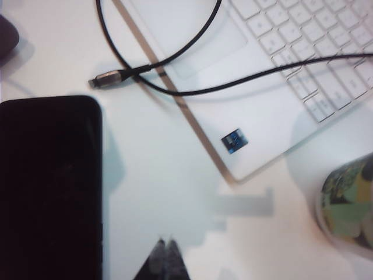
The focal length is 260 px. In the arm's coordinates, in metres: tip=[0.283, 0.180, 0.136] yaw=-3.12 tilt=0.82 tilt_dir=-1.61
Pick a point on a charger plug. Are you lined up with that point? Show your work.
Charger plug: at (108, 78)
Going straight down, the gripper lands at: (170, 227)
Error right in the picture ~ -0.055 m
Error up in the picture ~ 0.113 m
Picture right, in the arm's axes = (cos(yaw), sin(yaw)) = (cos(-3.12), sin(-3.12)) = (-1.000, -0.022)
Picture up, in the arm's axes = (-sin(yaw), cos(yaw)) = (0.022, -1.000)
Move = error right * picture right + error up * picture up = -0.055 * (-1.000, -0.022) + 0.113 * (0.022, -1.000) = (0.057, -0.112) m
New position = tip + move = (0.283, 0.180) + (0.057, -0.112) = (0.340, 0.068) m
Distance to move = sqrt(0.057**2 + (-0.112)**2) = 0.126 m
Lined up (within 0.02 m)? 0.126 >= 0.02, so no
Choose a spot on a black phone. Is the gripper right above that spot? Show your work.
Black phone: at (49, 189)
Going straight down, the gripper lands at: (170, 227)
Error right in the picture ~ -0.086 m
Error up in the picture ~ 0.025 m
Picture right, in the arm's axes = (cos(yaw), sin(yaw)) = (cos(-3.12), sin(-3.12)) = (-1.000, -0.022)
Picture up, in the arm's axes = (-sin(yaw), cos(yaw)) = (0.022, -1.000)
Move = error right * picture right + error up * picture up = -0.086 * (-1.000, -0.022) + 0.025 * (0.022, -1.000) = (0.087, -0.023) m
New position = tip + move = (0.283, 0.180) + (0.087, -0.023) = (0.370, 0.157) m
Distance to move = sqrt(0.087**2 + (-0.023)**2) = 0.090 m
Lined up (within 0.02 m)? 0.090 >= 0.02, so no
